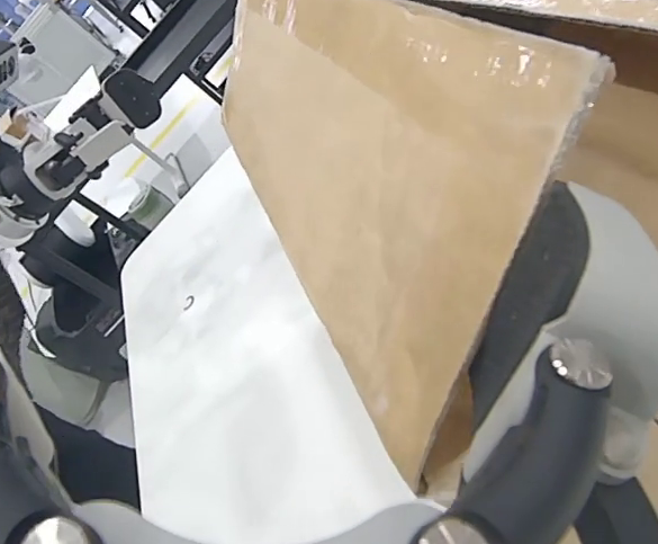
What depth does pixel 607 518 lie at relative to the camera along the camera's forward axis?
0.09m

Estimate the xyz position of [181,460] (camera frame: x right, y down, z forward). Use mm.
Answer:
(-126, 160, 487)

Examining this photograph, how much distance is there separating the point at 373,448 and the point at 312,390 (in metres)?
0.07

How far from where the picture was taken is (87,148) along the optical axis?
0.45 metres

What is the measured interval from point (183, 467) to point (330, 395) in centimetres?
15.1

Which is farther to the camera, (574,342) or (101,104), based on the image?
(101,104)

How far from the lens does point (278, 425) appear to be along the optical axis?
1.451 feet

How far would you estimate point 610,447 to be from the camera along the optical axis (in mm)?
86

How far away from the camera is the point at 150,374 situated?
1.918 ft

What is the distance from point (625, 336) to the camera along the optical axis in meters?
0.08

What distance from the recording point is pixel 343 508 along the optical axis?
0.37 m

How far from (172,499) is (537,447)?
1.476ft

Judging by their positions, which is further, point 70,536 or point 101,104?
point 101,104

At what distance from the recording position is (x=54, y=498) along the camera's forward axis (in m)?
0.07

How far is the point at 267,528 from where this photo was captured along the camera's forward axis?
39.8 cm

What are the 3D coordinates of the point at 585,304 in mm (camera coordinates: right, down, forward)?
(37, 5, 84)

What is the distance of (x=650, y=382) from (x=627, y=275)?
0.01m

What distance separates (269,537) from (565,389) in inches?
14.15

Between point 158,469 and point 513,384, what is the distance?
47.5cm

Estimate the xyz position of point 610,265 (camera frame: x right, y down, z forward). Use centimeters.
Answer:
(4.2, 0.0, 8.6)

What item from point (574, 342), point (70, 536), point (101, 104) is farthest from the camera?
point (101, 104)

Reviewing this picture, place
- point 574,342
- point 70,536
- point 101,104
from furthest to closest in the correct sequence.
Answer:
point 101,104 → point 574,342 → point 70,536
